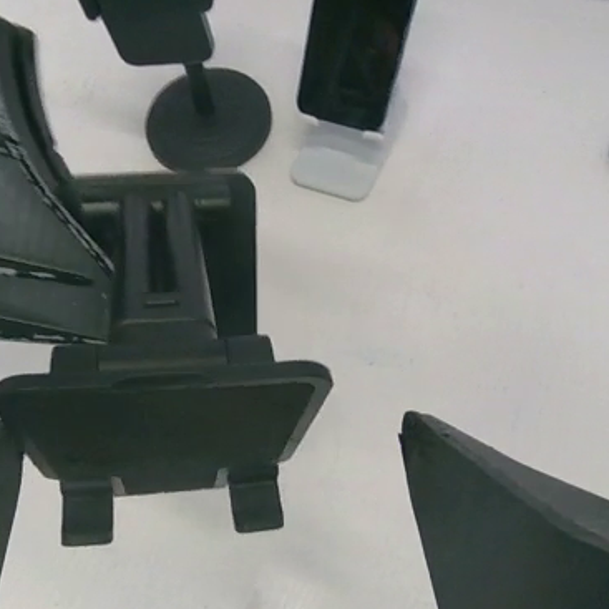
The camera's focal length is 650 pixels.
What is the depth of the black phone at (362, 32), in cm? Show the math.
Actual size ≈ 6.8 cm
Endpoints: (311, 22), (405, 41)
Size in the image = √((405 - 311)² + (41 - 22)²) = 96 px
Distance from the camera = focal length × actual size / size in the image = 650 × 6.8 / 96 = 46.0 cm
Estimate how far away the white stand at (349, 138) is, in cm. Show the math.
Actual size ≈ 6.8 cm
Endpoints: (317, 124), (388, 157)
Size in the image = √((388 - 317)² + (157 - 124)²) = 78 px
Distance from the camera = focal length × actual size / size in the image = 650 × 6.8 / 78 = 56.7 cm
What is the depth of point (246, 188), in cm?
22.2
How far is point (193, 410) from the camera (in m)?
0.137
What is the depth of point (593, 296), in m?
0.455
